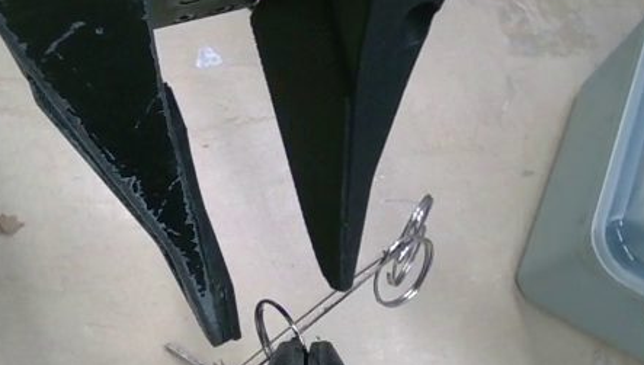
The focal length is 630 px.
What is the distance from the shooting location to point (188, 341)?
1.149 feet

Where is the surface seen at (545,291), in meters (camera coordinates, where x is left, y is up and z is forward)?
(-0.135, -0.066, 0.379)

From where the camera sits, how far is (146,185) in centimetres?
11.3

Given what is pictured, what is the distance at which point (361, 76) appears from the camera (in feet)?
0.382

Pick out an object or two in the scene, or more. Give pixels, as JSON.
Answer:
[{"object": "small split ring", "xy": [272, 320]}]

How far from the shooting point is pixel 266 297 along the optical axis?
37.0 centimetres

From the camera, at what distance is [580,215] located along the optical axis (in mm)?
341

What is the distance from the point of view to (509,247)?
0.421 m

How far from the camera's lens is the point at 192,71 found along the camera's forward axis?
41.3 cm

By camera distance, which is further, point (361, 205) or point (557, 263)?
point (557, 263)

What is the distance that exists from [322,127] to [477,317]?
0.965 feet

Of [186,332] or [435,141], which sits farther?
[435,141]

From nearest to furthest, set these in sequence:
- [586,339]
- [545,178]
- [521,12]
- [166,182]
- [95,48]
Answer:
[95,48]
[166,182]
[586,339]
[545,178]
[521,12]

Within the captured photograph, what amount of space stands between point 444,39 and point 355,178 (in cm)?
36.2

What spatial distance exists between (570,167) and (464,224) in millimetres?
76

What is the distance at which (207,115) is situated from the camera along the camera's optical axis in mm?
405

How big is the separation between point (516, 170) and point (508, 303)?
0.096m

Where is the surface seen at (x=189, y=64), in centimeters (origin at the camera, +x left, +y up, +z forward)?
(8.6, 7.6, 41.5)
